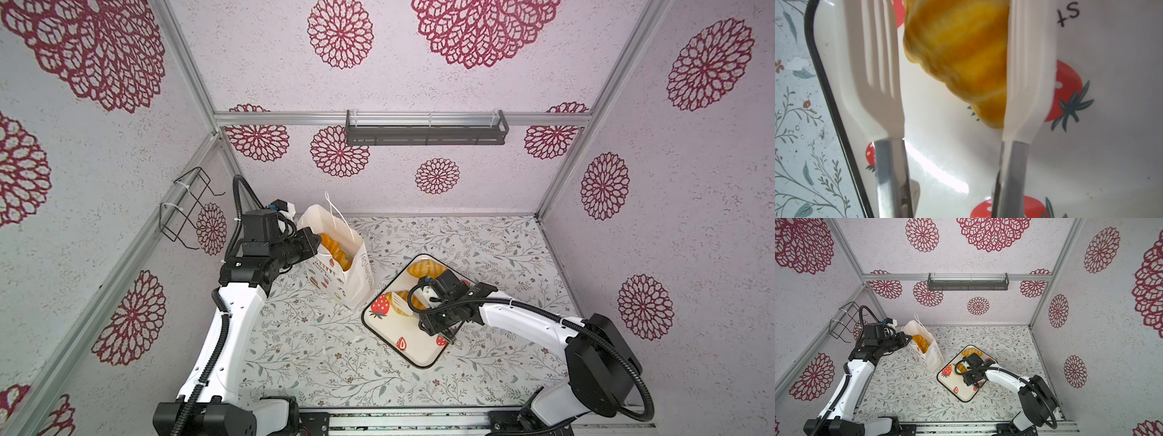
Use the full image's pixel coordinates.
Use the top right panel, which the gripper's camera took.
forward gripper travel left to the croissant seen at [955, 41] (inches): 1.6
